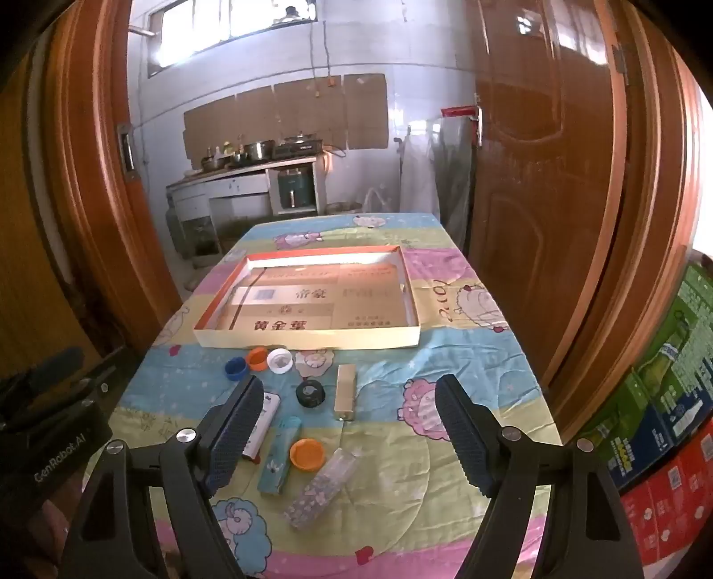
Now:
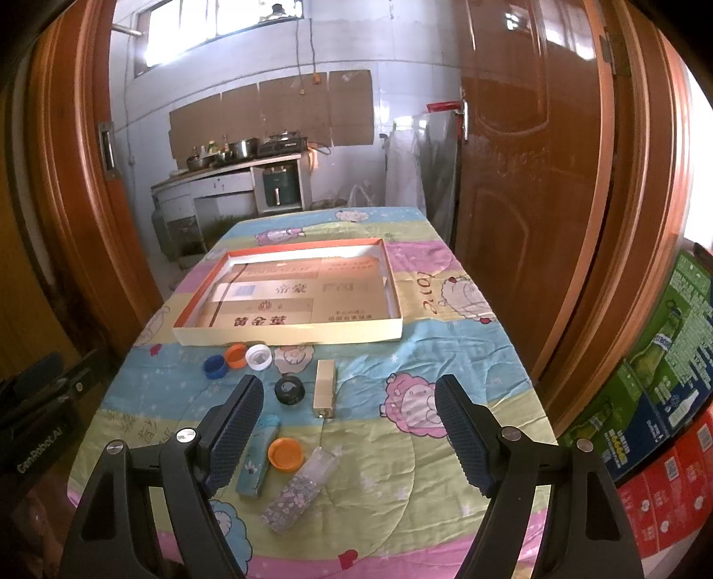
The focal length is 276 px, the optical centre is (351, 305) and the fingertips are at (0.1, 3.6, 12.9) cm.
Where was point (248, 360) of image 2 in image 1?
[269, 364]
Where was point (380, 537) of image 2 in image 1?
[396, 534]
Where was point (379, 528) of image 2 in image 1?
[395, 525]
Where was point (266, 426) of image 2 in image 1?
[288, 427]
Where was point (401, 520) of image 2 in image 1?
[416, 518]
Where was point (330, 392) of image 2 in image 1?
[350, 395]
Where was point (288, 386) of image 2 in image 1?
[310, 390]
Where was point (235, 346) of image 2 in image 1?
[257, 349]
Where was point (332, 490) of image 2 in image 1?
[351, 489]
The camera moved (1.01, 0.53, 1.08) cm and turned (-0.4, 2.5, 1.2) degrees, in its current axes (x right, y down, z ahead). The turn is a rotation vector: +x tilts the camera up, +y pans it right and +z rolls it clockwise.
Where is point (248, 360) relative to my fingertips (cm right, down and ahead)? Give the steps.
In image 1: (269, 364)
Lens distortion: too large to triangulate
Depth by eye ~ 29.3 cm
Right of the camera ~ -11.7 cm
Down from the camera ~ 6.3 cm
Offset = (right, down, depth) - fingertips = (-11.7, 6.3, 29.3) - (0.1, 3.6, 12.9) = (-11.8, 2.7, 16.4) cm
Between the fingers? no
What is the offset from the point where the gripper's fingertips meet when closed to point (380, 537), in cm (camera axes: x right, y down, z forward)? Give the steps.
In image 1: (396, 534)
Lens distortion: too large to triangulate
Depth by eye ~ 14.9 cm
Right of the camera ~ 2.1 cm
Down from the camera ~ 17.2 cm
Offset = (right, down, depth) - fingertips = (2.1, 17.2, 14.9) - (0.1, 3.6, 12.9) = (2.0, 13.6, 2.0) cm
Between the fingers? no
